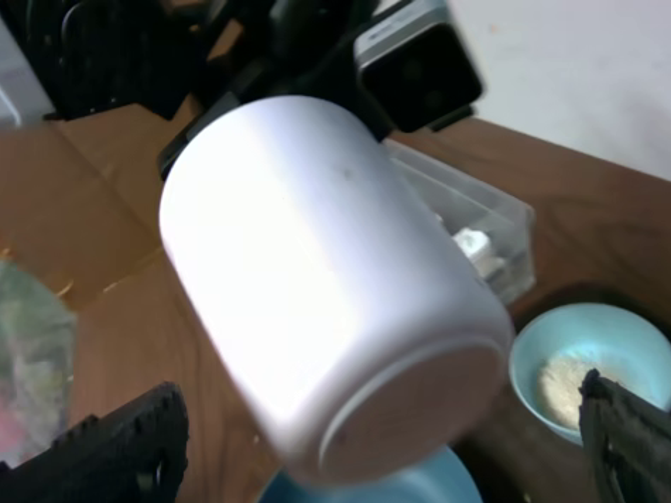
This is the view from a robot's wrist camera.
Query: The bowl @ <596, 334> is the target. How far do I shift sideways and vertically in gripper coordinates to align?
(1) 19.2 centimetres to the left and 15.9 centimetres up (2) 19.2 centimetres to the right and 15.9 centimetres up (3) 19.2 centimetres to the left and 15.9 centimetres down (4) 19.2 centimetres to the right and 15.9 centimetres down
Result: 4
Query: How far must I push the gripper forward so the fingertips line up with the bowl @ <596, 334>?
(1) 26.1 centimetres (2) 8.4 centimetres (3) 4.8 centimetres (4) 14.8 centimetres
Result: 1
